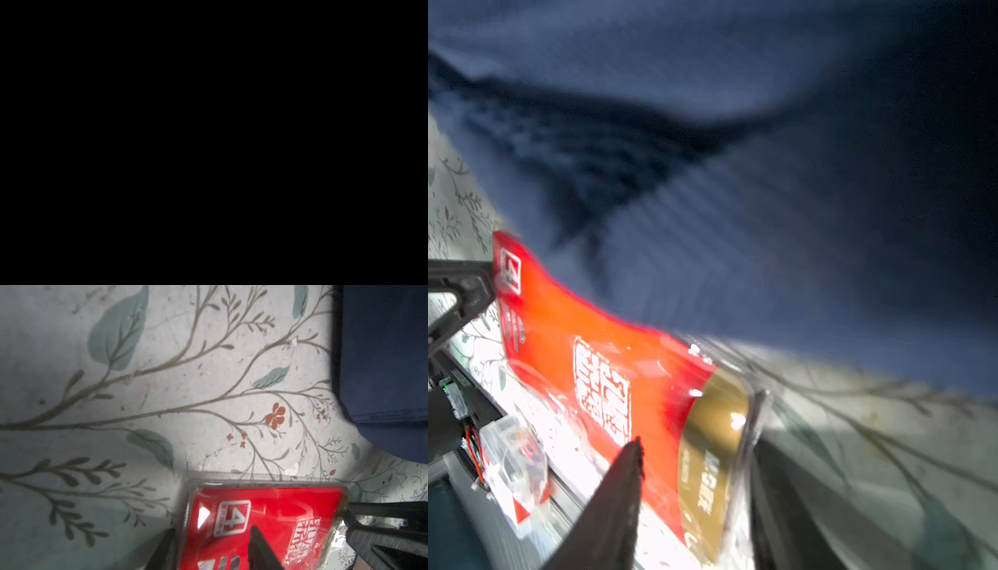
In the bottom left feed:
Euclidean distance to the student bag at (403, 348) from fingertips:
13.0 cm
